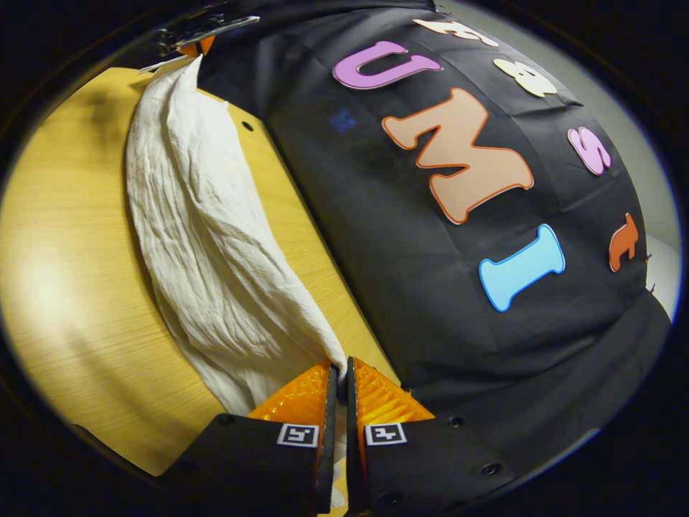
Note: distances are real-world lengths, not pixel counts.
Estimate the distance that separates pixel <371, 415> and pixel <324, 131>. My estimate is 69.3 centimeters.
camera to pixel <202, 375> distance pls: Around 16.6 centimeters.
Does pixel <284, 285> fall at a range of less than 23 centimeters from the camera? yes
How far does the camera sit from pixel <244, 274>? Depth: 13.7 centimeters.
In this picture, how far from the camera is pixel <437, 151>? Its depth is about 51.3 centimeters.
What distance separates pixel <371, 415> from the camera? 7.3 centimeters from the camera.
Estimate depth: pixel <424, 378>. Approximately 59.2 centimeters.
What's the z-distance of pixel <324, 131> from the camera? Maybe 56.5 centimeters.
